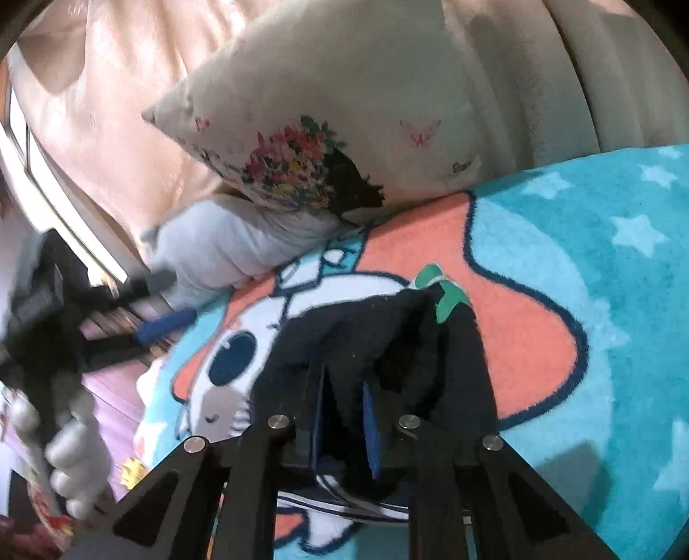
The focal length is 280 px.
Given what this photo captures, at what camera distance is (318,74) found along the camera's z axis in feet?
0.60

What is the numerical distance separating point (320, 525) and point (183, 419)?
0.27 meters

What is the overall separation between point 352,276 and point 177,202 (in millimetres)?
398

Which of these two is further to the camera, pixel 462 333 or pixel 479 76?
pixel 479 76

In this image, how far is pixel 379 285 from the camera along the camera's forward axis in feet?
0.85

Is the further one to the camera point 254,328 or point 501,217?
point 254,328

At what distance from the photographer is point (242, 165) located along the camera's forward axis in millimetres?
286

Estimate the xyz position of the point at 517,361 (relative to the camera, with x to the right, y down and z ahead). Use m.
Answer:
(0.105, 0.047, 0.137)

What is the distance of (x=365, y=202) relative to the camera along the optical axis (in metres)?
0.31

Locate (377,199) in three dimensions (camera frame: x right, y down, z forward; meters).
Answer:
(0.037, -0.091, 0.303)

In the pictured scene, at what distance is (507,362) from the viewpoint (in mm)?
141

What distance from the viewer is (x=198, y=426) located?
0.26m

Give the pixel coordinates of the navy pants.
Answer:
(366,337)

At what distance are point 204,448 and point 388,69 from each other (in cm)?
26.5

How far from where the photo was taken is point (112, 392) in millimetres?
1170

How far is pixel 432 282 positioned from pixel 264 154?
214mm

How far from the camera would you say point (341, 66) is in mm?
178

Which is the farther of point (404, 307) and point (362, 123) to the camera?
point (362, 123)
